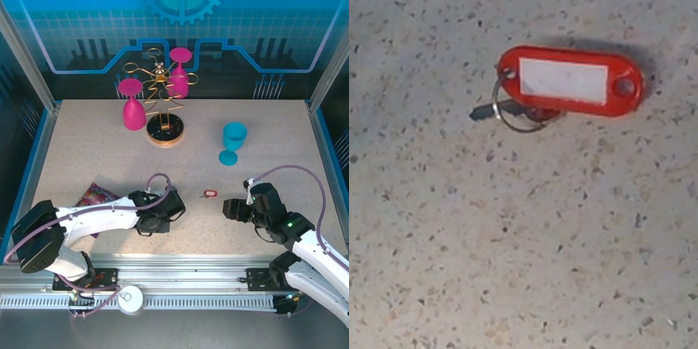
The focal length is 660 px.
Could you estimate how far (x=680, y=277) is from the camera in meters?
0.20

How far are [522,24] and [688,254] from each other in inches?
4.17

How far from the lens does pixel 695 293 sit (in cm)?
19.2

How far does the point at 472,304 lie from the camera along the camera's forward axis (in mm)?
226

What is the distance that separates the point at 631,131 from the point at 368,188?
0.353 ft

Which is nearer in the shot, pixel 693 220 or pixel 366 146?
pixel 693 220

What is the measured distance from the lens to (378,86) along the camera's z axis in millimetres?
270

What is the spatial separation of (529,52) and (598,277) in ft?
0.25

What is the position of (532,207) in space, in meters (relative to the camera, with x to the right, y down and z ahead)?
(0.003, 0.011, 0.224)

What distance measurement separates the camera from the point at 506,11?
9.82 inches

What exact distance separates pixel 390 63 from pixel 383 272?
8.4 centimetres

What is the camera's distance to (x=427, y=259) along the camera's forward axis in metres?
0.24

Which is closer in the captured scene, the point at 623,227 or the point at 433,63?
the point at 623,227

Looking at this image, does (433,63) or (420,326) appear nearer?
(420,326)

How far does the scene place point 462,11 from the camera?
0.26 meters

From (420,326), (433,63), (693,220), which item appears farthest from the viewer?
(433,63)

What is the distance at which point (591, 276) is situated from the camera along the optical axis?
20.9 centimetres

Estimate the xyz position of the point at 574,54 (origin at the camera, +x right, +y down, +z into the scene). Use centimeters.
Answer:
(1.7, -3.9, 21.2)

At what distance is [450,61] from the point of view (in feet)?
0.84

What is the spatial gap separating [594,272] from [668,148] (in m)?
0.05

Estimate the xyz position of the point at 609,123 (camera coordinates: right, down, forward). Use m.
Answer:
(0.029, -0.017, 0.218)

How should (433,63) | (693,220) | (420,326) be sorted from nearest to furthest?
(693,220), (420,326), (433,63)

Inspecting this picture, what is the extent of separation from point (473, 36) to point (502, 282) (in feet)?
0.31
